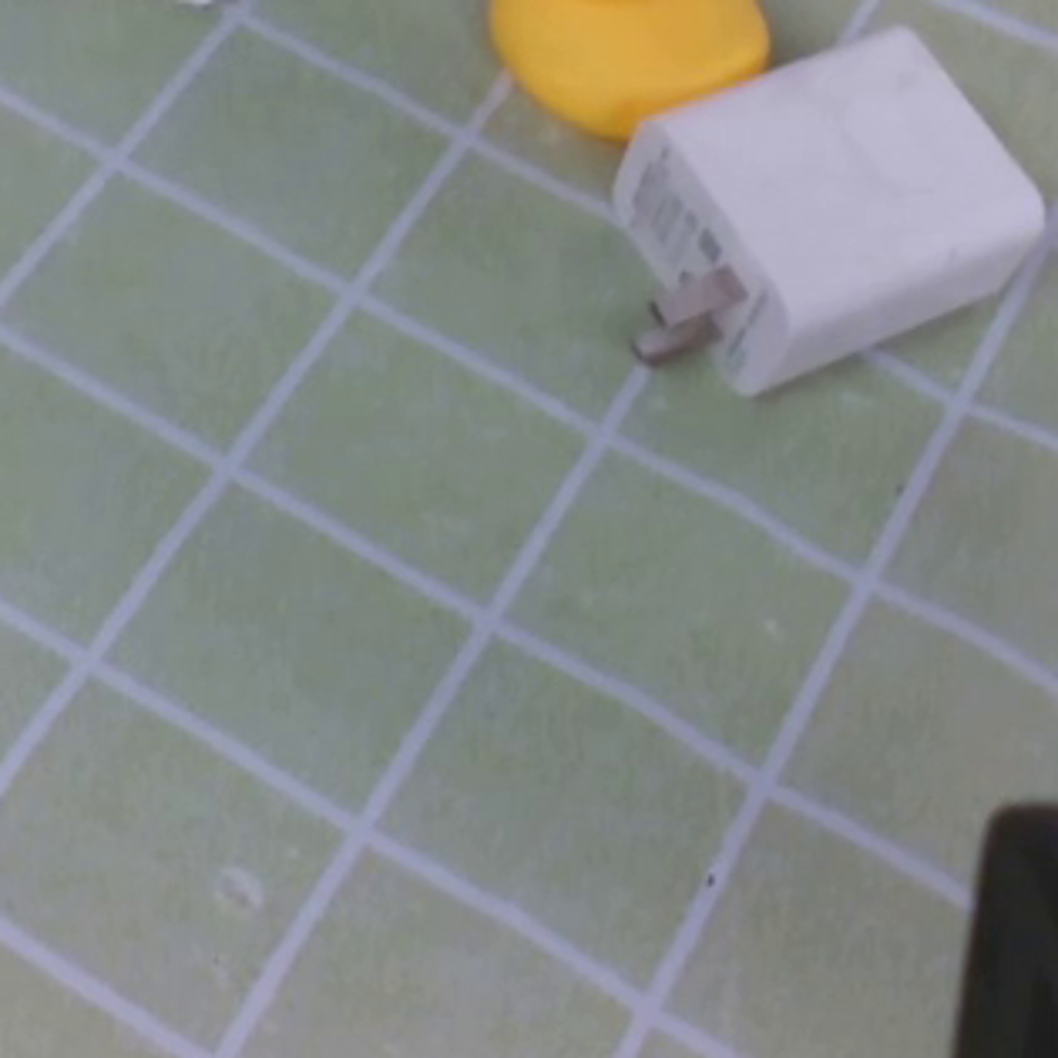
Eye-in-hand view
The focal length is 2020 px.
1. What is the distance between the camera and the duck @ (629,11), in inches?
14.4 in
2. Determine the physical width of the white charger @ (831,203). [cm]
6.1 cm
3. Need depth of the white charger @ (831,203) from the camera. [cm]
34.3 cm
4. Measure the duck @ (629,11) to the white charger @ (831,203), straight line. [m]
0.052 m
